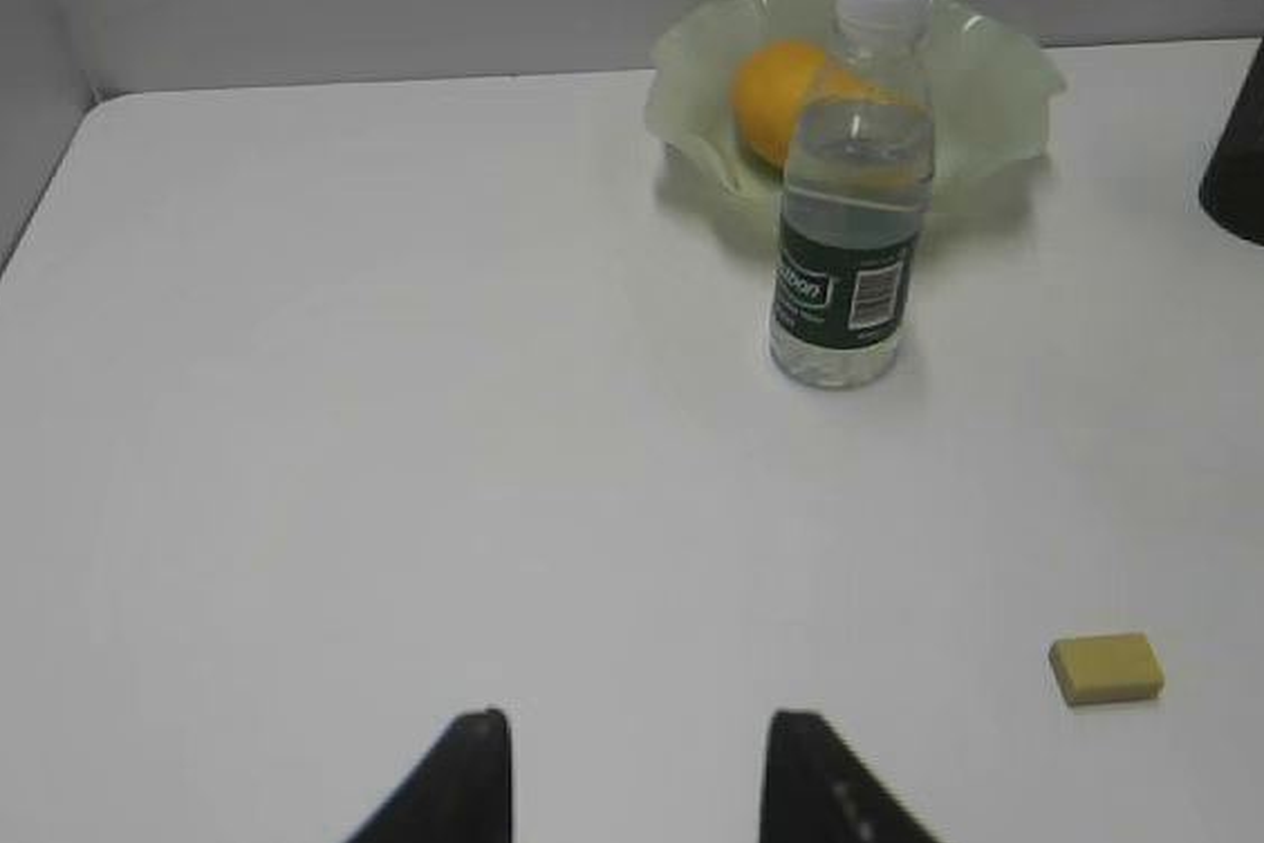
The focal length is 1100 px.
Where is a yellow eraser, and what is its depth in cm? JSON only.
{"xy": [1099, 669], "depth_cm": 38.5}
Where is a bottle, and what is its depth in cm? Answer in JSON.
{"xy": [861, 155], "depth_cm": 41.9}
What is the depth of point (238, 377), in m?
0.512
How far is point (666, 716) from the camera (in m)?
0.389
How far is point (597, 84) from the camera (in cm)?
67.5
